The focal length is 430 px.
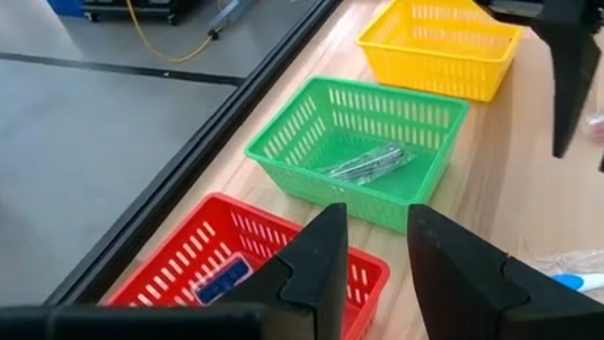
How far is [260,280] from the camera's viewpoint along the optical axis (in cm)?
6.9

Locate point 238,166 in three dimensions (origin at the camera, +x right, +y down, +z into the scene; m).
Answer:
(-0.061, -0.004, 0.425)

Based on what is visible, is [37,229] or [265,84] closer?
[265,84]

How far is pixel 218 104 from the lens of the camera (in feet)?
6.960

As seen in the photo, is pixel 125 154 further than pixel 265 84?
Yes

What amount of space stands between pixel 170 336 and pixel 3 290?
194.0 cm

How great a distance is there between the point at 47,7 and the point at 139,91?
7.144ft

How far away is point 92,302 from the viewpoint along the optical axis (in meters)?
0.350

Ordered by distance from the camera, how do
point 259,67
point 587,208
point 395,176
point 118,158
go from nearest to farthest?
point 587,208 → point 395,176 → point 259,67 → point 118,158

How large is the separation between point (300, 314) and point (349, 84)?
33.9 cm

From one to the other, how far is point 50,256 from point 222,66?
1.246 meters

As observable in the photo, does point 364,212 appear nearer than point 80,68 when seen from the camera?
Yes

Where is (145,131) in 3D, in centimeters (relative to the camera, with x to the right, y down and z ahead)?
(-74.7, -18.5, 210.8)

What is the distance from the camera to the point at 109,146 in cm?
209.2

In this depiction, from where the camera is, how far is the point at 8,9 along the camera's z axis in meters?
3.990

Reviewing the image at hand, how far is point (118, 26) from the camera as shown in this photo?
10.359 ft

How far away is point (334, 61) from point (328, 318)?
1.538 ft

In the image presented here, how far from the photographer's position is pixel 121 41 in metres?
2.970

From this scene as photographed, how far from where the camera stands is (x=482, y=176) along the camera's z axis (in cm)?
33.8

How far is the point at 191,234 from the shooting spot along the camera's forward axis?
0.315 meters

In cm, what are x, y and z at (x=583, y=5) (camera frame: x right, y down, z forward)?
(14.9, -8.7, 20.7)

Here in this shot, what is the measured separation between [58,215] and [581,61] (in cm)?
198.7

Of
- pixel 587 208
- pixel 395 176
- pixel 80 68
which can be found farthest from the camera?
pixel 80 68
